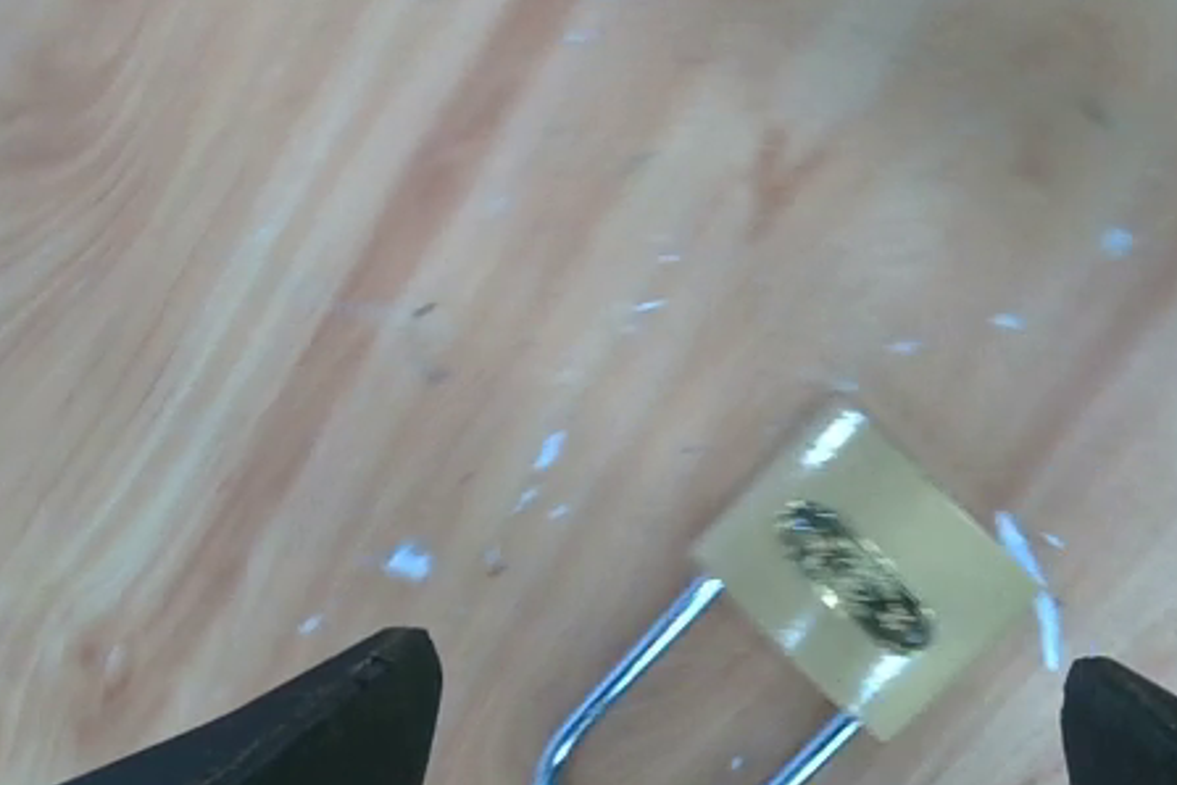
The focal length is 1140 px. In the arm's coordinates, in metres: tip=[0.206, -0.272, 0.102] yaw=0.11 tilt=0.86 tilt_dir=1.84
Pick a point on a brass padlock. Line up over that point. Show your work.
Brass padlock: pixel (859, 567)
Going straight down, the gripper lands at: (823, 609)
Gap right in the image ≈ 0.007 m
Gap up in the image ≈ 0.008 m
Image right, in the arm's axes = (cos(yaw), sin(yaw)) = (cos(0.11), sin(0.11)) = (0.994, 0.110)
Image up, in the arm's axes = (-sin(yaw), cos(yaw)) = (-0.110, 0.994)
Move = gap right × image right + gap up × image up = 0.007 × (0.994, 0.110) + 0.008 × (-0.110, 0.994) = (0.006, 0.009) m
New position = tip + move = (0.206, -0.272) + (0.006, 0.009) = (0.212, -0.263) m
Length of the move = √(0.006² + 0.009²) = 0.011 m
Lined up before the move (within 0.02 m)? 0.011 < 0.02, so yes
